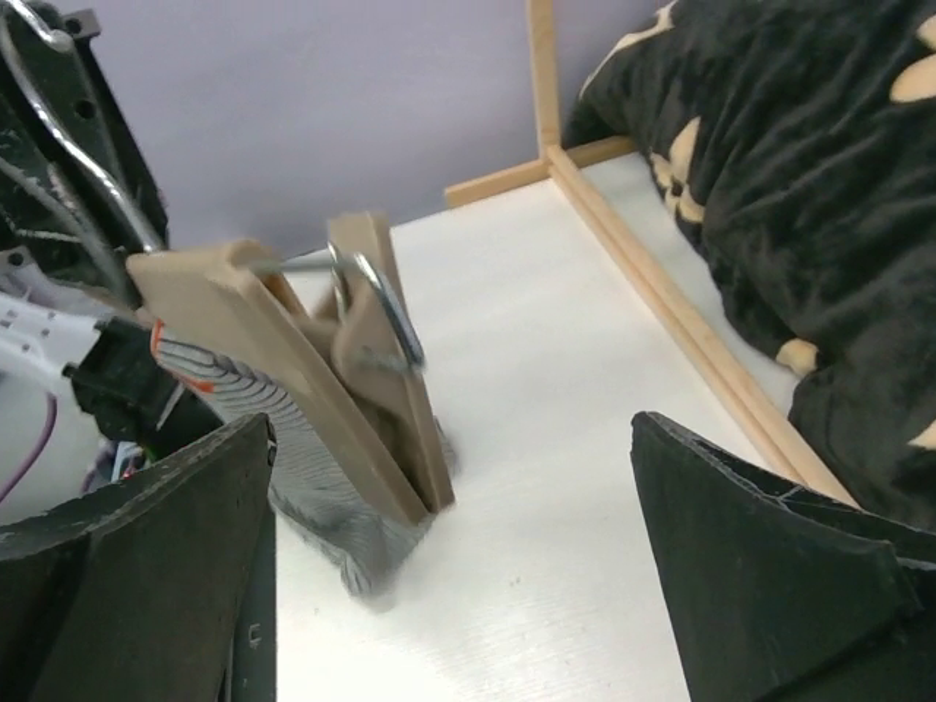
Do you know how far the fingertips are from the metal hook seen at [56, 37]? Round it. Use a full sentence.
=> The gap from the gripper tips to the metal hook seen at [56, 37] is around 23 cm.
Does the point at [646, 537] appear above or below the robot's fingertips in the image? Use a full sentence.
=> In the image, the point at [646, 537] is below the robot's fingertips.
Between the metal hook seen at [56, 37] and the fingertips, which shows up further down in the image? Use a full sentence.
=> The fingertips are further down in the image.
